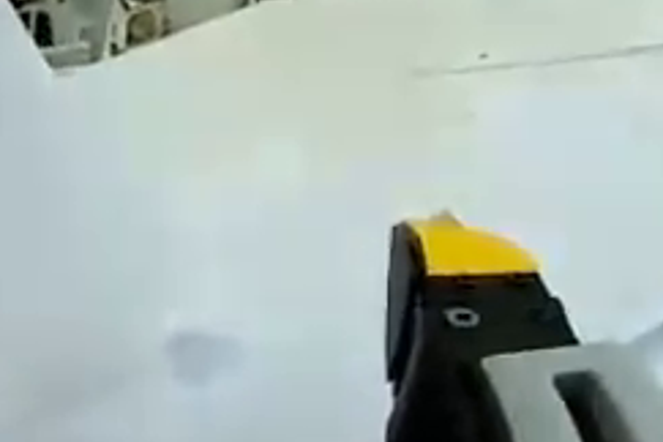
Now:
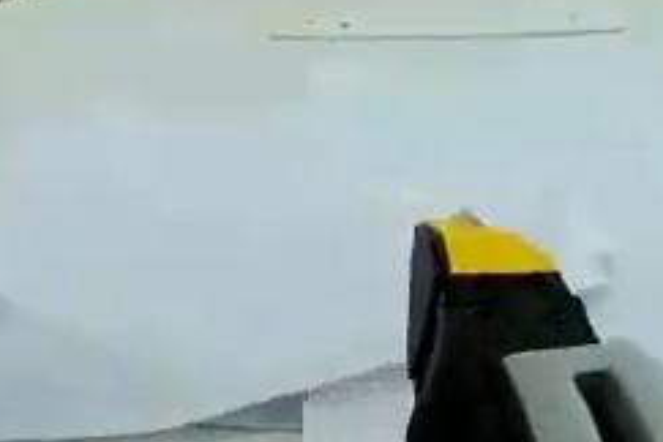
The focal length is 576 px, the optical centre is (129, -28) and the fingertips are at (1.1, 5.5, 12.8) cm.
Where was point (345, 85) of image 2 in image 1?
[463, 117]
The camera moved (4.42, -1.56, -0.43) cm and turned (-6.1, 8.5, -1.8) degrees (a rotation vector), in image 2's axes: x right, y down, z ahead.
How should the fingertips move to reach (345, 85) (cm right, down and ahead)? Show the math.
Match in image 1: (463, 117)
Lens distortion: too large to triangulate
Estimated depth ≈ 34.3 cm
Right of the camera ≈ 13.7 cm
Down from the camera ≈ 7.2 cm
From the fingertips = (right, down, depth) − fingertips = (13.7, 7.2, 34.3) − (1.1, 5.5, 12.8) = (12.6, 1.7, 21.5) cm
Is that point where the fingertips would close? no
